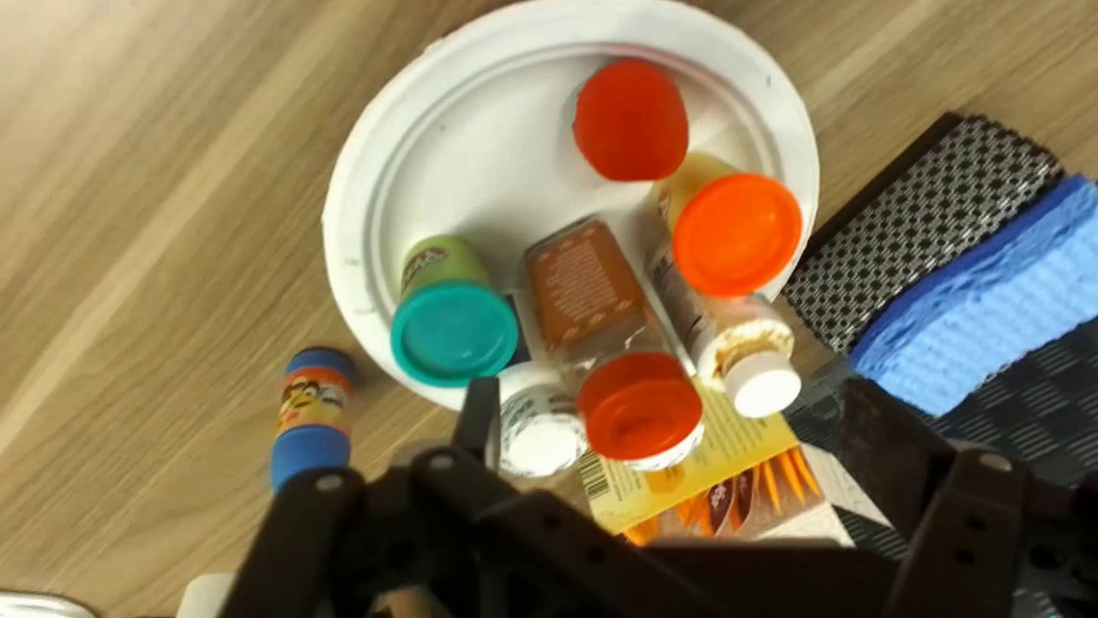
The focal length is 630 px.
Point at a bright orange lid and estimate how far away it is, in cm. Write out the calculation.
Location: (738, 233)
Endpoints: (683, 273), (791, 194)
Apparent size = √((791 - 683)² + (273 - 194)²) = 134 px
True size ≈ 4.9 cm
Depth = focal length × true size / apparent size = 630 × 4.9 / 134 = 23.0 cm
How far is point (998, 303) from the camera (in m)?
0.26
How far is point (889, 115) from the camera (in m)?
0.29
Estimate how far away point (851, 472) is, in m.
0.15
